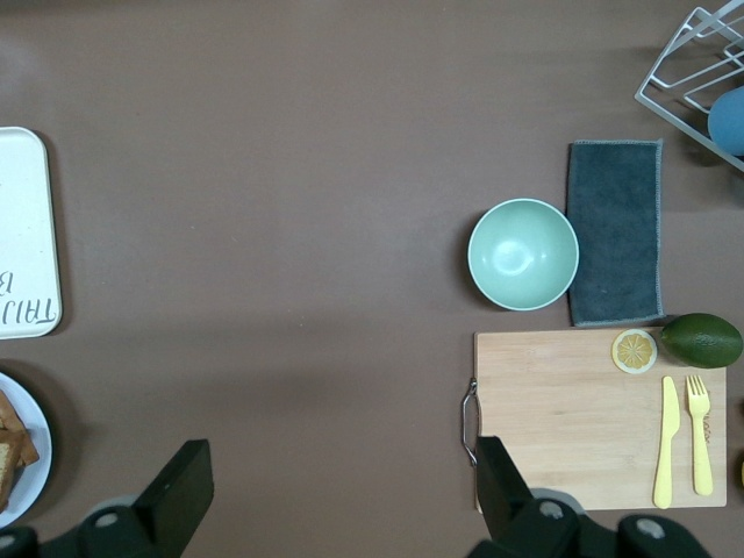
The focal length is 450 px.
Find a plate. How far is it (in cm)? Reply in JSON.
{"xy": [31, 477], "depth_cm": 54.5}
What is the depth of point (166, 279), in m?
0.576
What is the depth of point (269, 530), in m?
0.585
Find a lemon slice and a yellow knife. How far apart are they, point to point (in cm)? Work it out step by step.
Lemon slice: pixel (634, 348), depth ~ 57.6 cm
Yellow knife: pixel (670, 415), depth ~ 58.0 cm
Gap across the image ~ 10.2 cm
Depth gap = 58.0 - 57.6 = 0.4 cm
Distance = sqrt(gap across the image**2 + depth gap**2) = sqrt(10.2**2 + 0.4**2) = 10.2 cm
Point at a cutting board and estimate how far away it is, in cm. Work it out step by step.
Pixel: (577, 421)
Opposite edges: (601, 329), (601, 508)
Span in the image = 508 - 329 = 179 px
Physical span ~ 23.3 cm
Depth = focal length * physical span / span in the image = 450 * 23.3 / 179 = 58.6 cm
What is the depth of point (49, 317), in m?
0.570
